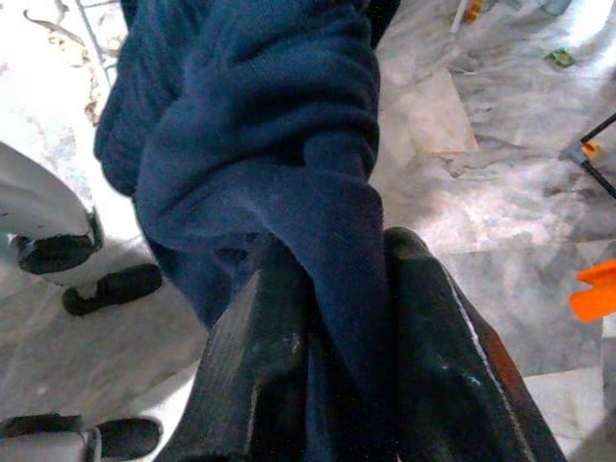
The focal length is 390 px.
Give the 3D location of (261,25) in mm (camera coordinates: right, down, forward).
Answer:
(-11, -46, 89)

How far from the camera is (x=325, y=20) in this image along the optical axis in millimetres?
89

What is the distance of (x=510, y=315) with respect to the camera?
87.0cm

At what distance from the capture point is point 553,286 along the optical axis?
917mm

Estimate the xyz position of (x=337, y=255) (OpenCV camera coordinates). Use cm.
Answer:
(0.4, 0.5, 6.4)

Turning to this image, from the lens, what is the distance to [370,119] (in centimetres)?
9.1

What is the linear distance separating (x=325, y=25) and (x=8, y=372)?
882 mm

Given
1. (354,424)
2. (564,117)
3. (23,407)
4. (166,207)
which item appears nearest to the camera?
(354,424)

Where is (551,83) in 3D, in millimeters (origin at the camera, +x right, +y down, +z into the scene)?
(755, -454, 1221)

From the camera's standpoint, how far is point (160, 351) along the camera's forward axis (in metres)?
0.742

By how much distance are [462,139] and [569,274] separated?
432 mm

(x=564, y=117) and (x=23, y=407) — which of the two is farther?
(x=564, y=117)

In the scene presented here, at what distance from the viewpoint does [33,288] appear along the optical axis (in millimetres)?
768

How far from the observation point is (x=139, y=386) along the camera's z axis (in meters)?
0.711

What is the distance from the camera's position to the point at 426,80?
1.139 meters

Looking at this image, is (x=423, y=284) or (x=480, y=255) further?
(x=480, y=255)

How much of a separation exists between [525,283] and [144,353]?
842 millimetres

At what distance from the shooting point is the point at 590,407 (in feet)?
2.661

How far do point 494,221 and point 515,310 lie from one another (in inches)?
8.68

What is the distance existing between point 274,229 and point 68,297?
2.703 feet

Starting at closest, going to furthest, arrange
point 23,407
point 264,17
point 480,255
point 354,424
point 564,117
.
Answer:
point 354,424
point 264,17
point 23,407
point 480,255
point 564,117

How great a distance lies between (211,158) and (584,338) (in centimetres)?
104.1
